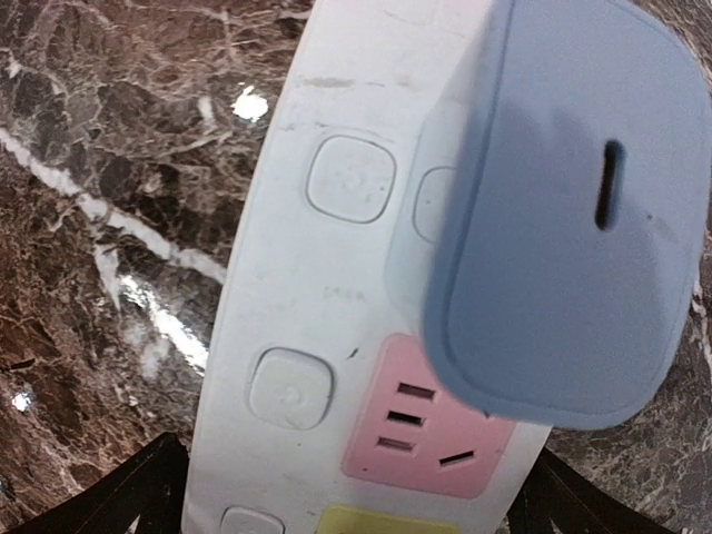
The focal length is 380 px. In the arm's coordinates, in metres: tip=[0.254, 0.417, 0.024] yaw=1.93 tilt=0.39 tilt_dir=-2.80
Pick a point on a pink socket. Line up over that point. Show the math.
Pink socket: pixel (428, 428)
Spot straight below the gripper: (347, 461)
Error right in the picture ≈ 0.017 m
Error up in the picture ≈ 0.022 m
Picture right, in the arm's axes = (cos(yaw), sin(yaw)) = (cos(1.93), sin(1.93)) = (-0.352, 0.936)
Picture up, in the arm's axes = (-sin(yaw), cos(yaw)) = (-0.936, -0.352)
Move = error right × picture right + error up × picture up = 0.017 × (-0.352, 0.936) + 0.022 × (-0.936, -0.352) = (-0.027, 0.008) m
Target = tip + move = (0.254, 0.417) + (-0.027, 0.008) = (0.227, 0.425) m
Length of the move = √((-0.027)² + 0.008²) = 0.028 m
Lined up already (within 0.02 m)? 0.028 ≥ 0.02, so no
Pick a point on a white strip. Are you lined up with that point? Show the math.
White strip: pixel (278, 278)
Spot straight below the gripper: (347, 461)
Error right in the picture ≈ -0.012 m
Error up in the picture ≈ 0.051 m
Picture right, in the arm's axes = (cos(yaw), sin(yaw)) = (cos(1.93), sin(1.93)) = (-0.352, 0.936)
Picture up, in the arm's axes = (-sin(yaw), cos(yaw)) = (-0.936, -0.352)
Move = error right × picture right + error up × picture up = -0.012 × (-0.352, 0.936) + 0.051 × (-0.936, -0.352) = (-0.044, -0.029) m
Target = tip + move = (0.254, 0.417) + (-0.044, -0.029) = (0.210, 0.388) m
Length of the move = √((-0.044)² + (-0.029)²) = 0.053 m
Lined up (within 0.02 m)? 0.053 ≥ 0.02, so no
